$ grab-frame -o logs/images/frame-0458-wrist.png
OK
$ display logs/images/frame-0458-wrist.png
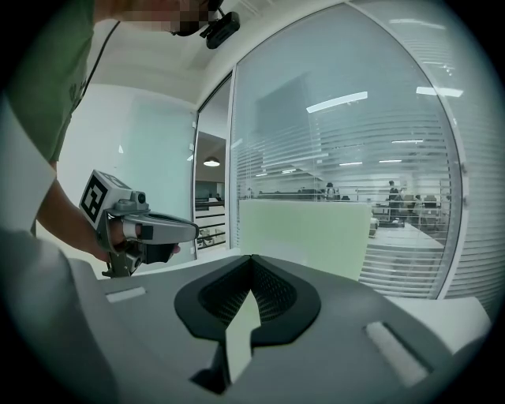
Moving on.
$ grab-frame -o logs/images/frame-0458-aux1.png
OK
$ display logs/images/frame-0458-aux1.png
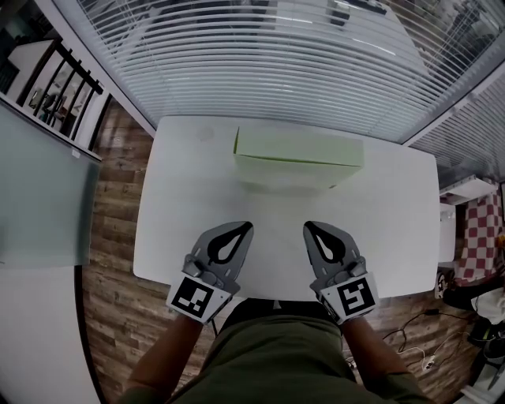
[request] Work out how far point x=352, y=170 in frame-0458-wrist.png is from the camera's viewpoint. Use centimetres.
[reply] 33.2 centimeters
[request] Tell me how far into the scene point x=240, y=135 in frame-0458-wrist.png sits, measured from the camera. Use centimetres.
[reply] 73.0 centimeters
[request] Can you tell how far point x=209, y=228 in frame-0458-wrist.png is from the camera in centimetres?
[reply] 192.2 centimeters
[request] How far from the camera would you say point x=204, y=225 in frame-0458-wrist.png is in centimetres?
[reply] 190.6 centimeters
